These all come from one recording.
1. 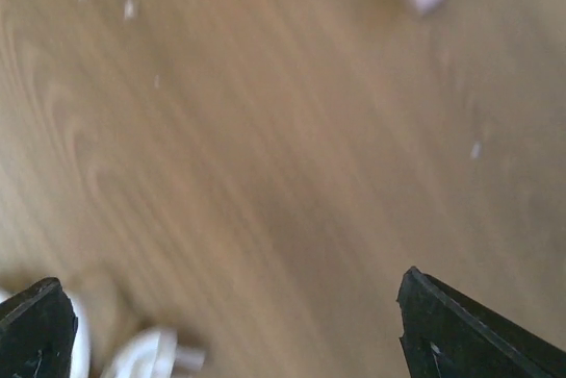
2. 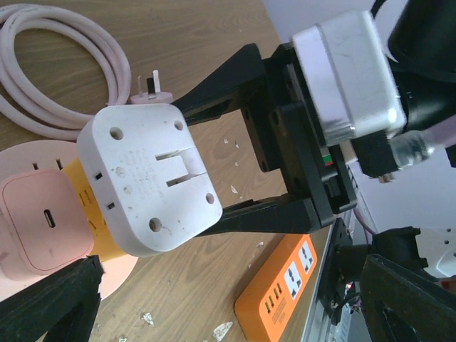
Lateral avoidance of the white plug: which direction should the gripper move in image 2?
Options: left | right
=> right
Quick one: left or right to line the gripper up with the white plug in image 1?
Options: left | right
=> left
